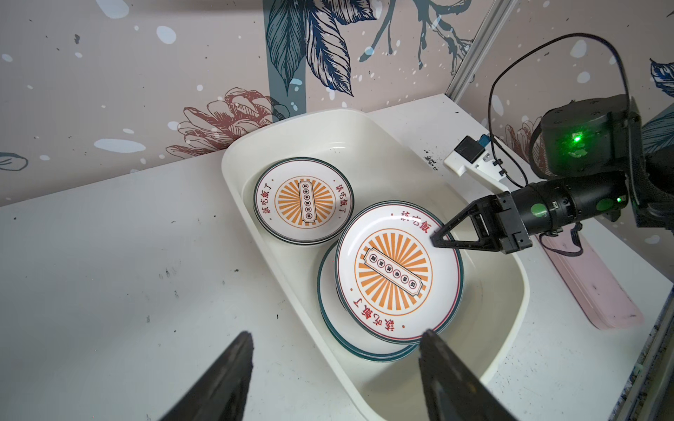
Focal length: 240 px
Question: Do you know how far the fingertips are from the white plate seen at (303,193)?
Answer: From the end effector fingertips to the white plate seen at (303,193) it is 365 mm.

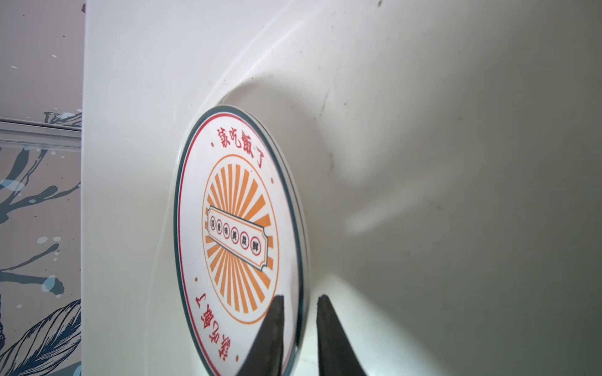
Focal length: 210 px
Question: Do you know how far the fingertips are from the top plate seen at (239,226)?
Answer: From the end effector fingertips to the top plate it is 71 mm.

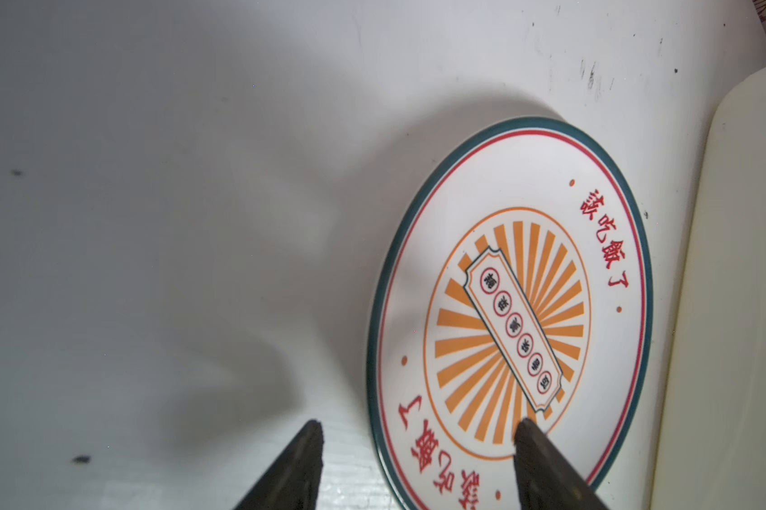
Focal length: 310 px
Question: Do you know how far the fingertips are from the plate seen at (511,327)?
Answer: From the end effector fingertips to the plate it is 74 mm.

